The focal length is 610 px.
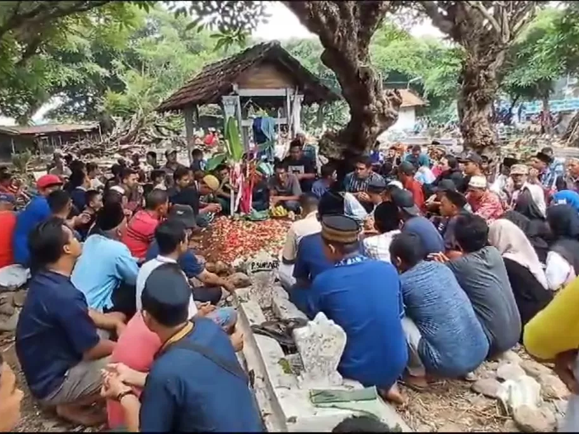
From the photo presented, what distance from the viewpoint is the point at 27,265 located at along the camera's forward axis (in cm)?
644

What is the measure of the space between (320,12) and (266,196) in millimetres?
3932

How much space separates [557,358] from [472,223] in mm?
1760

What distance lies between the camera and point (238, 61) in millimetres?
10541

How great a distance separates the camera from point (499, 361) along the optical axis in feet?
15.2

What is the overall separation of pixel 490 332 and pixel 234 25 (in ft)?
9.42

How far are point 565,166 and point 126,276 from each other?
645 centimetres

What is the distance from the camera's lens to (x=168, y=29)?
17.1 feet

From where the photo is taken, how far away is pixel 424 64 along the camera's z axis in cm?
1334

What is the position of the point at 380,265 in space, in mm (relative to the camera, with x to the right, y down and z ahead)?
(541, 288, 3631)

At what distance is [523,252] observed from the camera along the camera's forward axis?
503cm

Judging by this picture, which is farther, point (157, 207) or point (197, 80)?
point (197, 80)

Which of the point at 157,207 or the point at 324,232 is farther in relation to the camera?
the point at 157,207

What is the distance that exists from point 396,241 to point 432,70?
13.0 metres

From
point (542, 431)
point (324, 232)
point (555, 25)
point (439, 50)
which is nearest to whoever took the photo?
point (542, 431)

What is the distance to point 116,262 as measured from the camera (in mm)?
4576

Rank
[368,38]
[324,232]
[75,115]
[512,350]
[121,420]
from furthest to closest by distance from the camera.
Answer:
[75,115] → [368,38] → [512,350] → [324,232] → [121,420]

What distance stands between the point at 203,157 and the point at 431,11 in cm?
917

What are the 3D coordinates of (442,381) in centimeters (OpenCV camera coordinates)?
(106, 114, 423)

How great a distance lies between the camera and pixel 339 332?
10.8 ft

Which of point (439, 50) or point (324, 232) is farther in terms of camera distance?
point (439, 50)

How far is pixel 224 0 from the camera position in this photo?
8.43ft

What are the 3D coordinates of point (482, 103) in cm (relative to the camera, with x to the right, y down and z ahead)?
(237, -139, 751)
